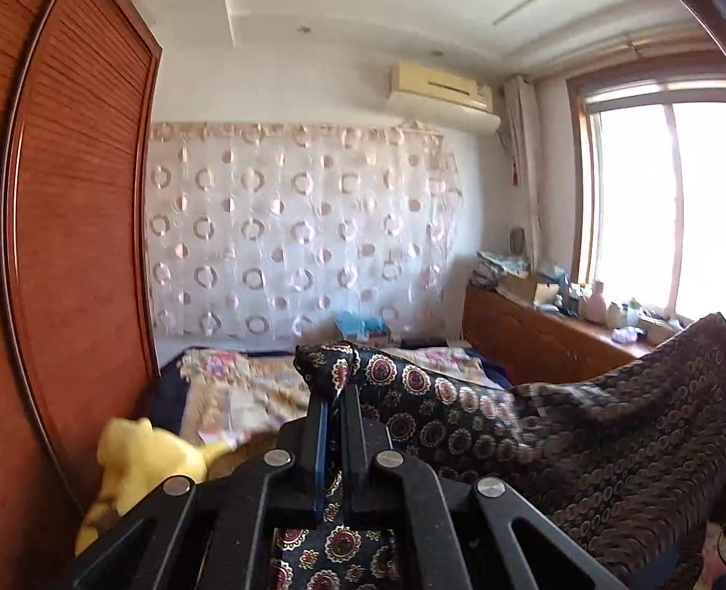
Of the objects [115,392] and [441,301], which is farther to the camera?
[441,301]

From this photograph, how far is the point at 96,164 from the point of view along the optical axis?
1.915ft

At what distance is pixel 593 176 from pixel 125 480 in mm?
2424

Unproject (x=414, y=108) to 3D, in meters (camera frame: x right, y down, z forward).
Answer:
(0.355, -1.207, 1.841)

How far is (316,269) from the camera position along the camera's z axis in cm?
202.1

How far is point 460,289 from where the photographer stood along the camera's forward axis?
91.24 inches

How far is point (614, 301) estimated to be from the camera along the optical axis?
1.38m

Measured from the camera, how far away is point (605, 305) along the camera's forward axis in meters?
1.43

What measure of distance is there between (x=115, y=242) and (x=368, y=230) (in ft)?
5.03

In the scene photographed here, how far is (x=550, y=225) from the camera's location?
191.0 cm

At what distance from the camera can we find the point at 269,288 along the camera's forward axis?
1.96 m

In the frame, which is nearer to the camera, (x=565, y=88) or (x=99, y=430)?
(x=99, y=430)

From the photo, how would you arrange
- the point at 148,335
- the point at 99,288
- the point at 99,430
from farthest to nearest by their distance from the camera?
the point at 148,335 > the point at 99,288 > the point at 99,430

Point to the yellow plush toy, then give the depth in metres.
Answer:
(142, 457), 0.383 metres

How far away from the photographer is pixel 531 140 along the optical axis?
184.9 centimetres

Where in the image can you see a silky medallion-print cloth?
(581, 436)

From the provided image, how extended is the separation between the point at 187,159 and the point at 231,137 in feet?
0.99

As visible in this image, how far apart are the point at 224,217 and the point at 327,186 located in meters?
0.66

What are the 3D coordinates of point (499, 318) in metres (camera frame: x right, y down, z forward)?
(0.890, 0.143, 1.983)
